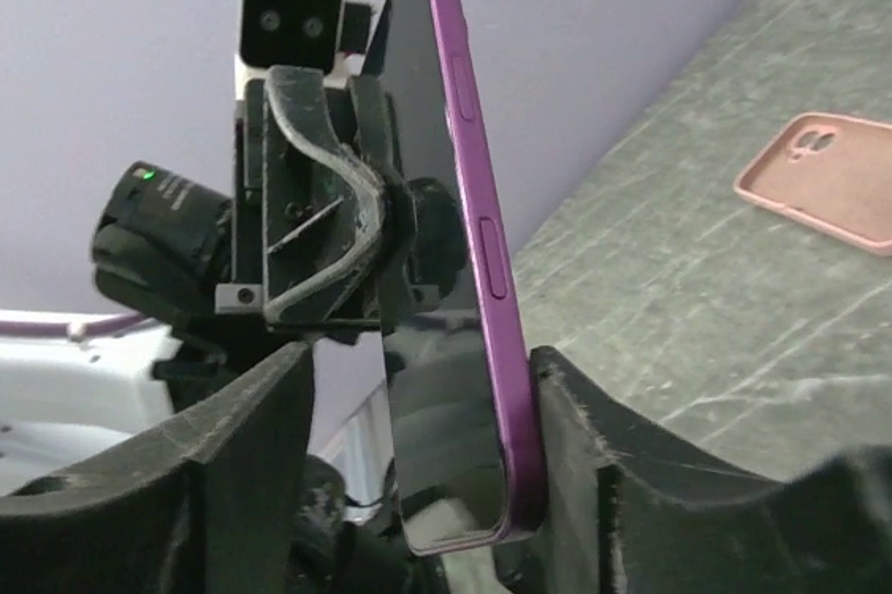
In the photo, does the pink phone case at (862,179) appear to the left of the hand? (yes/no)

no

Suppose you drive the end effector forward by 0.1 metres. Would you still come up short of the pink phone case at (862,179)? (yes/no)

yes

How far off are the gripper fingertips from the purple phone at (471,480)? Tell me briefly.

0.029 metres from the fingertips.

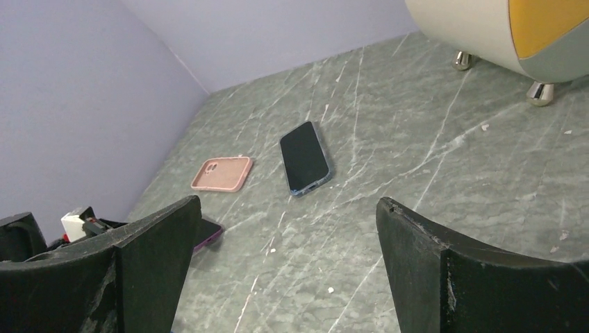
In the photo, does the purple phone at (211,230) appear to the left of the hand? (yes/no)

yes

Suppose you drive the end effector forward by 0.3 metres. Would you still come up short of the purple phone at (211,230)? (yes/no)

no

